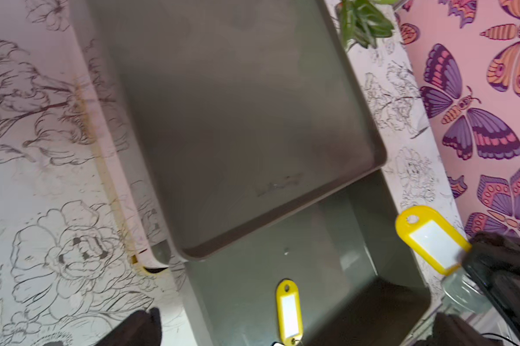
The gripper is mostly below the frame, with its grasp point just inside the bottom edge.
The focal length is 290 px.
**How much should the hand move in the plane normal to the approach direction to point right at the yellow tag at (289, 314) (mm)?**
left: 7 mm and down: 127 mm

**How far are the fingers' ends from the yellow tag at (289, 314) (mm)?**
162 mm

